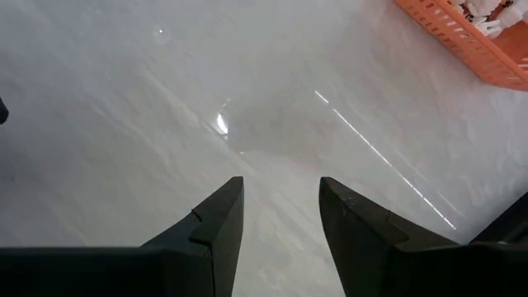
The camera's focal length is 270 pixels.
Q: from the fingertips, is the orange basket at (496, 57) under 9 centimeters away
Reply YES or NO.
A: NO.
